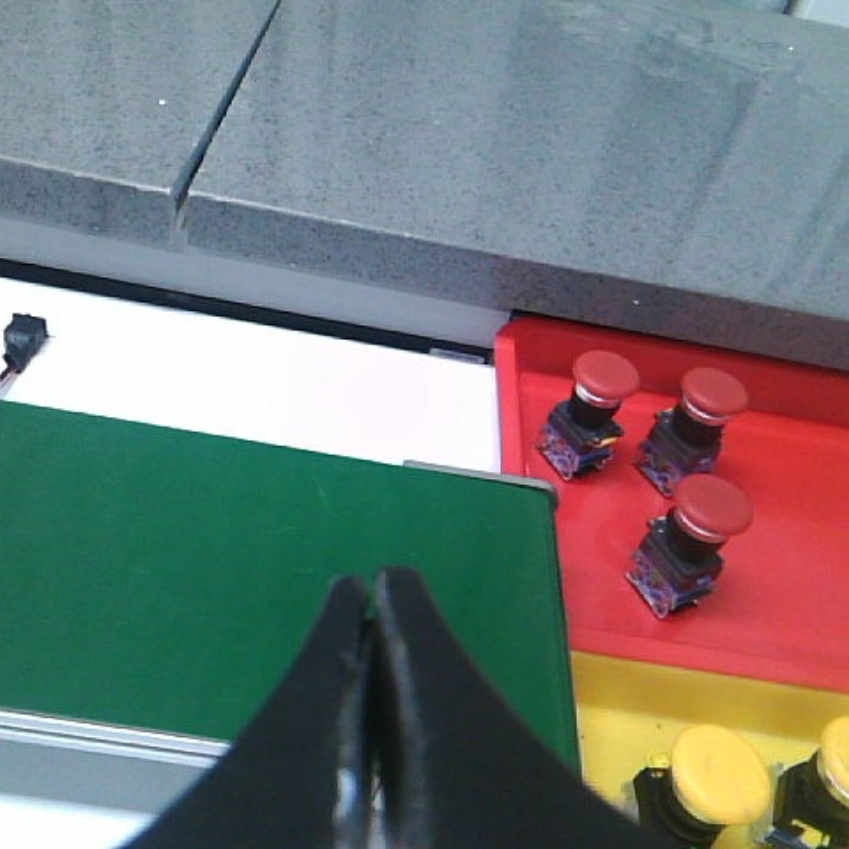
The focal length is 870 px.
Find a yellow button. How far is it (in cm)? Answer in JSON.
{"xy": [718, 777], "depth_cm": 32.8}
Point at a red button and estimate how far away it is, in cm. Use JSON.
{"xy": [711, 504], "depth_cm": 42.8}
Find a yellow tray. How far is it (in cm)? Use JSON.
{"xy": [632, 706], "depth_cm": 42.3}
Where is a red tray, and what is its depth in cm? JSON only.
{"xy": [825, 596], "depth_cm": 49.5}
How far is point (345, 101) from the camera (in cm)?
65.1
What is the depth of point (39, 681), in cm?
32.0
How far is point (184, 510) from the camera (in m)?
0.385
